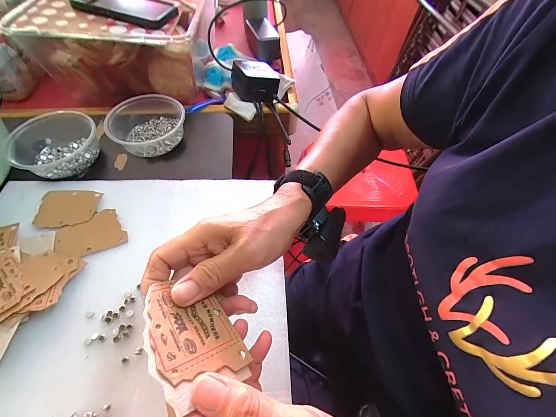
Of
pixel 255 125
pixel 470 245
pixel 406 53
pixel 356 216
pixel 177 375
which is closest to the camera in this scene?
pixel 177 375

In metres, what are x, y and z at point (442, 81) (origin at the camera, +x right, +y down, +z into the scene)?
(0.152, -0.117, 0.238)

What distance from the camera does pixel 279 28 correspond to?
2.437 ft

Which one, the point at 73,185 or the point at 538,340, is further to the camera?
the point at 73,185

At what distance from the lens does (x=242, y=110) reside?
49.9cm

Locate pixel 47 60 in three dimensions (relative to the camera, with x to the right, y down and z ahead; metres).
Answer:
(-0.417, -0.269, 0.468)

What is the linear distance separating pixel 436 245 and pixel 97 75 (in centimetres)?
60.2

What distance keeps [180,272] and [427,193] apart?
0.703 feet

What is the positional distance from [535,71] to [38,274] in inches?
18.02

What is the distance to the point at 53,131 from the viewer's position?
42.3 cm

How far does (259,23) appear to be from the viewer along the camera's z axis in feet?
2.32

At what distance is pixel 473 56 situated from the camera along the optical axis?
0.21 meters

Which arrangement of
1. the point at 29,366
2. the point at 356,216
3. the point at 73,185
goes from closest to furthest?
1. the point at 29,366
2. the point at 73,185
3. the point at 356,216

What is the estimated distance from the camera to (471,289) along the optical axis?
186 millimetres

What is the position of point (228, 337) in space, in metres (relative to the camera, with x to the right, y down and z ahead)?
(-0.035, 0.090, 0.180)

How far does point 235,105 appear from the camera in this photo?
1.622ft

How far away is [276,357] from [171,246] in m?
0.15

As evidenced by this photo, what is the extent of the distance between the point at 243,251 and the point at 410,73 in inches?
10.15

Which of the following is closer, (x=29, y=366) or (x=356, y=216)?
(x=29, y=366)

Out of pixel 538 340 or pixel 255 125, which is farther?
pixel 255 125

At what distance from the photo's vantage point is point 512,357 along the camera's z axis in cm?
15.6

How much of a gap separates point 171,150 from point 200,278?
0.28 m

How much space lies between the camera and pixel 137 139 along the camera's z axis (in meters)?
0.41
